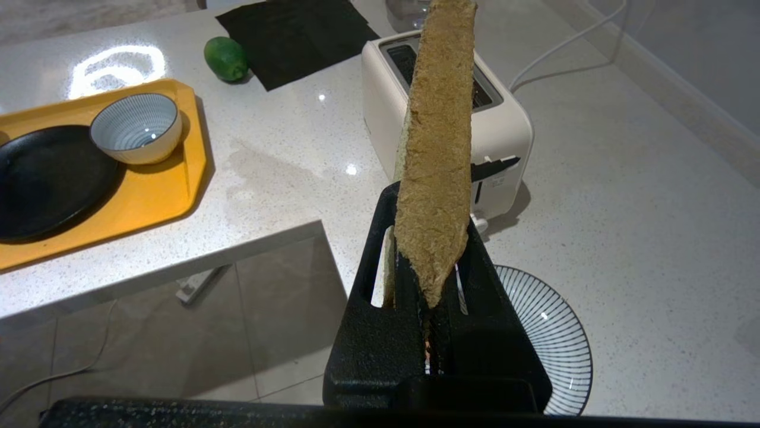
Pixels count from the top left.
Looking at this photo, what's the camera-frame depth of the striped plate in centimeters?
Roughly 41.7 cm
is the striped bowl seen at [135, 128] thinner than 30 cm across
Yes
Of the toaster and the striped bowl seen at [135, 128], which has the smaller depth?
The toaster
